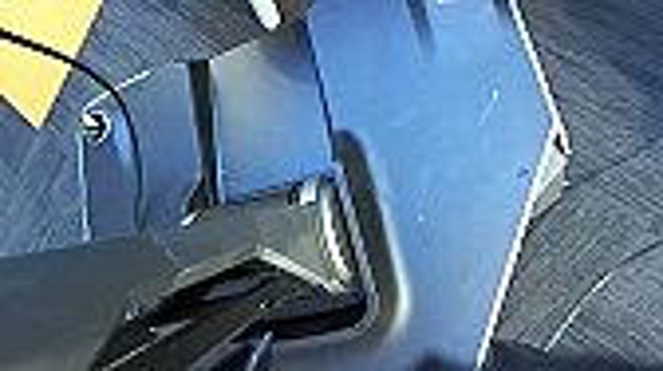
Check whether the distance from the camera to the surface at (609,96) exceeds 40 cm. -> yes
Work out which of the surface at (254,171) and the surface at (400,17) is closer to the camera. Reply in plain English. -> The surface at (400,17), by the look of it.
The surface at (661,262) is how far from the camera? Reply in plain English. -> Somewhere near 54.1 cm.
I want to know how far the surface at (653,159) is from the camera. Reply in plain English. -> 54.1 cm from the camera.
